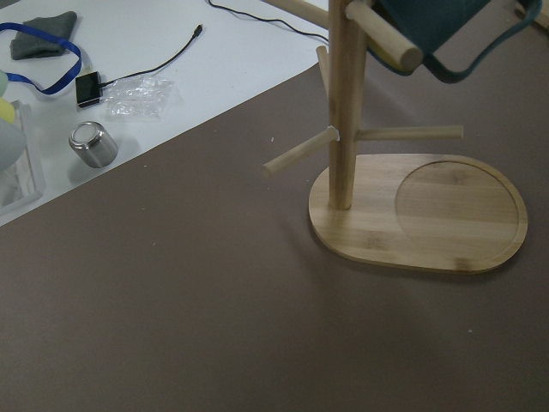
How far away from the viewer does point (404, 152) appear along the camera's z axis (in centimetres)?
46.2

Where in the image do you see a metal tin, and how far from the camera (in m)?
(93, 143), 0.596 m

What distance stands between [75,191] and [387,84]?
0.416m

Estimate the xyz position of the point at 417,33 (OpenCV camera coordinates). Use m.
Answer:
(0.084, -0.104, 0.236)

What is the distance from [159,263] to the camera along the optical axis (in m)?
0.430

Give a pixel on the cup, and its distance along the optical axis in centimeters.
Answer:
(429, 26), 23.6 centimeters

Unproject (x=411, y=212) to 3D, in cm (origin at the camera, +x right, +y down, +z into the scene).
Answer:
(14.2, 0.4, 41.6)

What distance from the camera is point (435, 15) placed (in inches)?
9.17

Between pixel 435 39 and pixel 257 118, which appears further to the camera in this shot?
pixel 257 118

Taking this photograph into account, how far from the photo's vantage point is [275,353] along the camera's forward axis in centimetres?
37.1

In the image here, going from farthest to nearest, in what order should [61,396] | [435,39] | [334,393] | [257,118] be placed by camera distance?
1. [257,118]
2. [61,396]
3. [334,393]
4. [435,39]

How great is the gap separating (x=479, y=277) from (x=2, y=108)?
65.9 cm

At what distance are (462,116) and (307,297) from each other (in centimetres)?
28.9

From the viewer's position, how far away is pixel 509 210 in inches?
15.93

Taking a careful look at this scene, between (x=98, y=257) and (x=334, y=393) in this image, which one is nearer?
(x=334, y=393)

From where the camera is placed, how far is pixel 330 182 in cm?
38.9

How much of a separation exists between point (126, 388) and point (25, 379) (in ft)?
0.347

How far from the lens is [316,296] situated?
0.393 meters

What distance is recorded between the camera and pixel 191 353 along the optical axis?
38.0 cm
